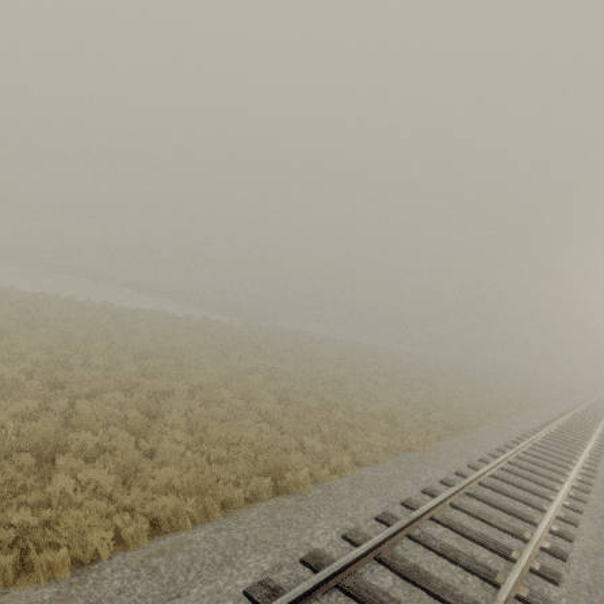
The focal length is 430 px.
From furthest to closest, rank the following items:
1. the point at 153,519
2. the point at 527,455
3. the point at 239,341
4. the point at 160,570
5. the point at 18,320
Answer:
the point at 239,341
the point at 18,320
the point at 527,455
the point at 153,519
the point at 160,570

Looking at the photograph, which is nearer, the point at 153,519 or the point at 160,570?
the point at 160,570

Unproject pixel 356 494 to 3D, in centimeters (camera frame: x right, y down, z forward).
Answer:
(103, 378, 827)

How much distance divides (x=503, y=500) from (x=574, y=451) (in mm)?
9158

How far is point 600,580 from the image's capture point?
7354mm

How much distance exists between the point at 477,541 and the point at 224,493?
4294 millimetres

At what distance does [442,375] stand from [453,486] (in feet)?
90.2

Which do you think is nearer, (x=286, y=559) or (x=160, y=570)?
(x=160, y=570)

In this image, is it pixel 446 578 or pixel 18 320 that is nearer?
pixel 446 578

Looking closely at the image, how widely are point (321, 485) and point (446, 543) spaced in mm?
2495

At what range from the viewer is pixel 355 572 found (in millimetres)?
5487

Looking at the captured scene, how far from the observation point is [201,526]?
6.02 meters

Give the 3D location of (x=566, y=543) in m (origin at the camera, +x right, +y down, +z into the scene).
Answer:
(4.85, 4.52, 8.23)

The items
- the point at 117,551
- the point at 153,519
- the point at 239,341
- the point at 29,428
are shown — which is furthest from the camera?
the point at 239,341

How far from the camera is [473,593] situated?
575 centimetres

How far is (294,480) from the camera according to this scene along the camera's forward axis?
8.01 m

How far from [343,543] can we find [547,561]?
375cm

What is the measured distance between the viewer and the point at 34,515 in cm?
575

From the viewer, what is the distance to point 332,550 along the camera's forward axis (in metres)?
5.85

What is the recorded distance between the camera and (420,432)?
1540 cm

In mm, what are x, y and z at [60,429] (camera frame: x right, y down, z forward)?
(-4877, 2606, 8094)
